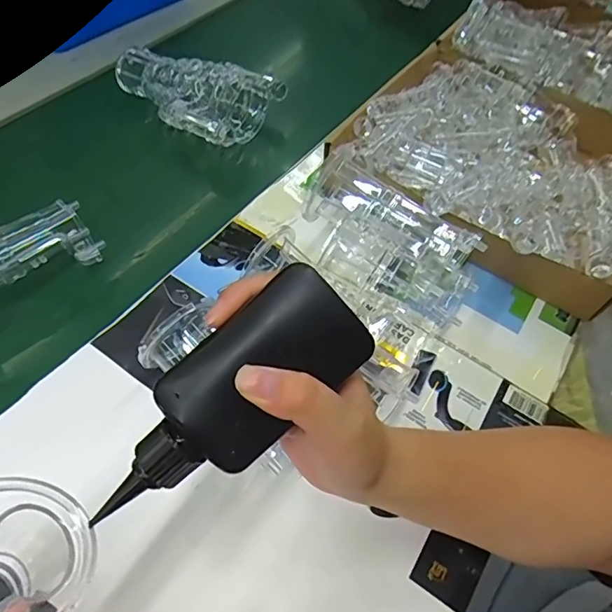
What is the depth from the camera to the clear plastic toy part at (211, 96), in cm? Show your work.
Opposite edges: (115, 67), (265, 117)
True span across the view ≈ 18.7 cm
Span in pixels = sqrt((265 - 115)^2 + (117 - 67)^2) = 158 px
Focal length ≈ 490 px
Depth = focal length * true span / span in pixels = 490 * 18.7 / 158 = 58.0 cm
